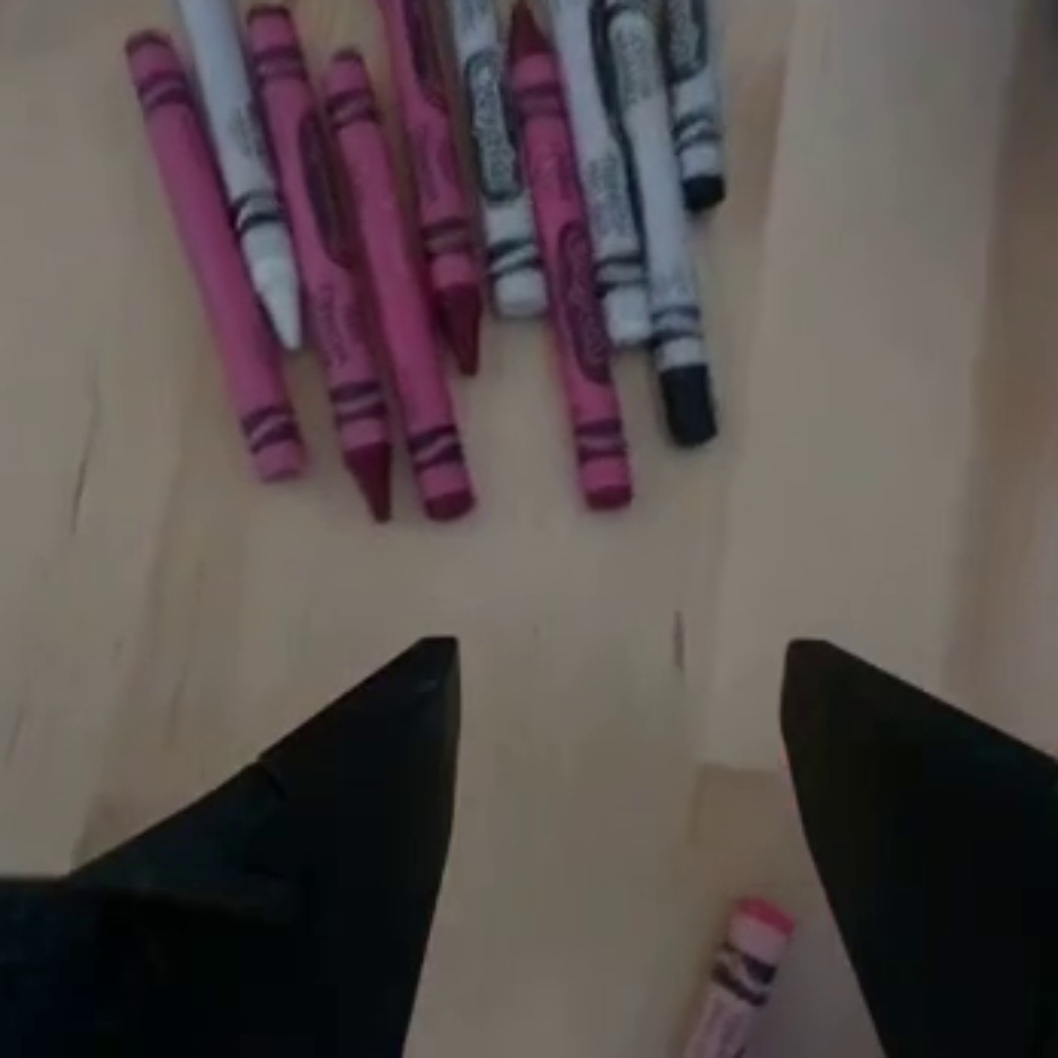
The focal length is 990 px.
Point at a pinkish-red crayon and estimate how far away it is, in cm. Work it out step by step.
Pixel: (245, 343)
Edges: (146, 31), (285, 476)
Size in the image = √((285 - 146)² + (476 - 31)²) = 466 px
True size ≈ 8.0 cm
Distance from the camera = focal length · true size / size in the image = 990 · 8.0 / 466 = 17.0 cm
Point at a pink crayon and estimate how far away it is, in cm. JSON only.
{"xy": [538, 71], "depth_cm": 17.0}
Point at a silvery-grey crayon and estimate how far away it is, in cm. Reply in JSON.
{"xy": [617, 199], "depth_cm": 16.7}
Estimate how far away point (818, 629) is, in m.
0.166
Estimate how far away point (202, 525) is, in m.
0.160
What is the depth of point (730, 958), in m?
0.152
